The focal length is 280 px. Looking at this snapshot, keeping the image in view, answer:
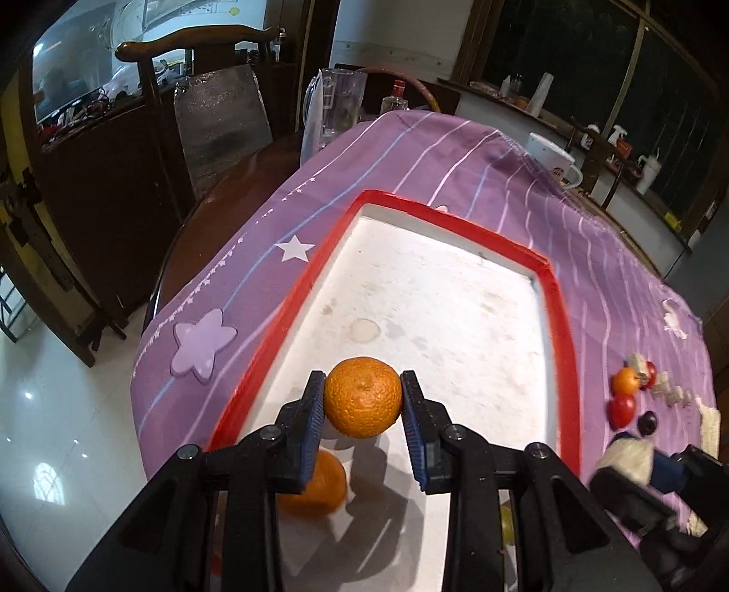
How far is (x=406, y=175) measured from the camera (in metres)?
0.308

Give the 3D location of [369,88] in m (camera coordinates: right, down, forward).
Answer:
(0.039, -1.313, 1.315)

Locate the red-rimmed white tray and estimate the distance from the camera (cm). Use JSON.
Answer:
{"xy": [456, 219], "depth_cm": 24.5}

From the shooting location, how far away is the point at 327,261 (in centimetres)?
20.6

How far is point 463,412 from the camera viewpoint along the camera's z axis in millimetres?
162

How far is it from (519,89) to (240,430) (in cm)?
179.7

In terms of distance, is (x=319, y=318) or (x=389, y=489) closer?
(x=389, y=489)

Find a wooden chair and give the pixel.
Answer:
(215,59)

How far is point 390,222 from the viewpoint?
0.261 m

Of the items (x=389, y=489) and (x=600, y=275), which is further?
(x=600, y=275)

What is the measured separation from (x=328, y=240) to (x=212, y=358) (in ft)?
0.387

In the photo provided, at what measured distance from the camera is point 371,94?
134.1 cm

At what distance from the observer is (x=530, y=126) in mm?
1100

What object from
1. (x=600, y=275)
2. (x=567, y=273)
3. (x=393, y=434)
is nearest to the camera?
(x=393, y=434)

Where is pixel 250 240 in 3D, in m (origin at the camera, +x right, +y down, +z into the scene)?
(-0.101, -0.059, 0.233)

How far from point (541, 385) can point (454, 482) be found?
167 mm

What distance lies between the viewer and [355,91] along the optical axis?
1.262ft

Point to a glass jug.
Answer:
(335, 107)

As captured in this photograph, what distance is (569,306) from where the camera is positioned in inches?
9.44

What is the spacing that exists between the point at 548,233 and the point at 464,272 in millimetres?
207
